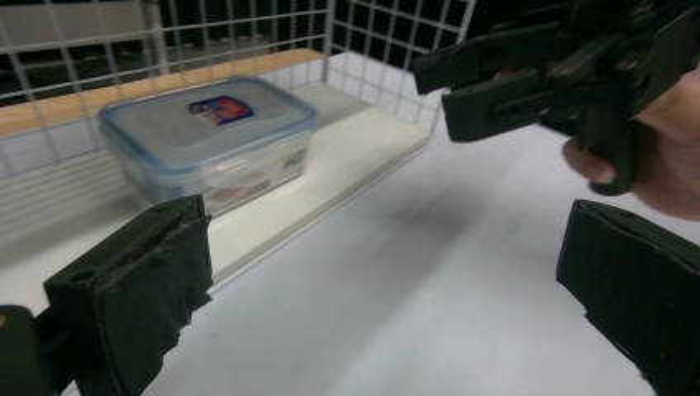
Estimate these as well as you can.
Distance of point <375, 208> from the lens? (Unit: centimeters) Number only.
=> 28.5
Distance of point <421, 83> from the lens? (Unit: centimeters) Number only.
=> 23.2
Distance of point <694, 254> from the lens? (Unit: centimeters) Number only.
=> 6.5
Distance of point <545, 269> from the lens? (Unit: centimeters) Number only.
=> 25.9
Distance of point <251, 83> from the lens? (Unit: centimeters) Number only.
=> 27.8
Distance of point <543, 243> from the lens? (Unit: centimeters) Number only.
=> 28.2
